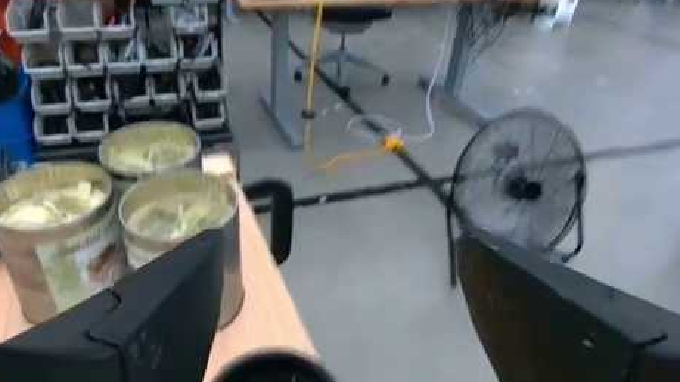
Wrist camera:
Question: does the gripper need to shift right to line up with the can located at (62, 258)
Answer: no

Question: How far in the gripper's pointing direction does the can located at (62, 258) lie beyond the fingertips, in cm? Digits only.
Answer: 15.8

